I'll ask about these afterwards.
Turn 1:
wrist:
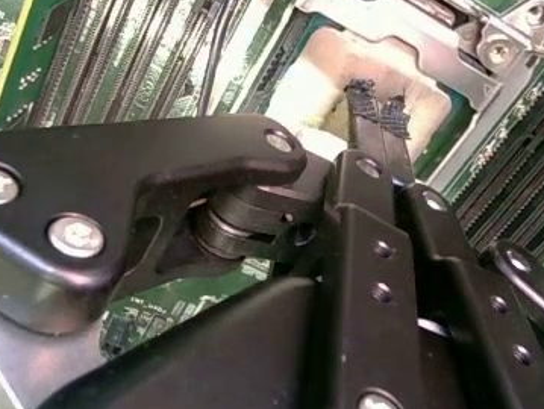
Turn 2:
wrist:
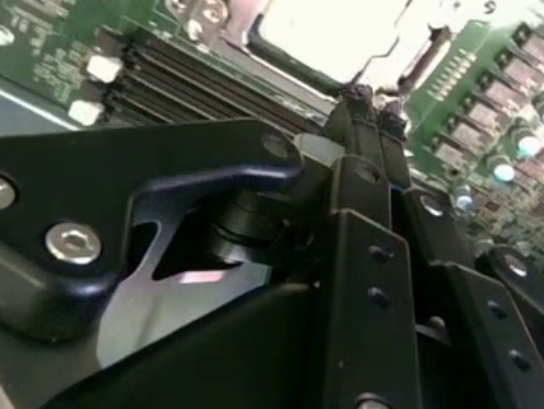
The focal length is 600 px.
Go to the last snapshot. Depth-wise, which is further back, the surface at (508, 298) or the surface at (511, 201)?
the surface at (511, 201)
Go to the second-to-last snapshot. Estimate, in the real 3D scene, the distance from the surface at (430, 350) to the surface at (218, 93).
roughly 10.0 cm
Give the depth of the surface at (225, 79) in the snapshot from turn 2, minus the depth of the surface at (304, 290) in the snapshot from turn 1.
13.8 cm
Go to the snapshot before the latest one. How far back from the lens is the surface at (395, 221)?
roughly 10.8 cm
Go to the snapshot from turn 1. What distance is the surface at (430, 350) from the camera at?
roughly 8.8 cm
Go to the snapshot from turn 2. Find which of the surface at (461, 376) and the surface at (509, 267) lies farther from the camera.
the surface at (509, 267)
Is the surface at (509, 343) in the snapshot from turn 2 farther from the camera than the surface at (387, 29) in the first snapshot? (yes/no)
no
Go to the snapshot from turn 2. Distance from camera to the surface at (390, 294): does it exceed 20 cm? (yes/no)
no
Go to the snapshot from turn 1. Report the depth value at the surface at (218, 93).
roughly 16.4 cm
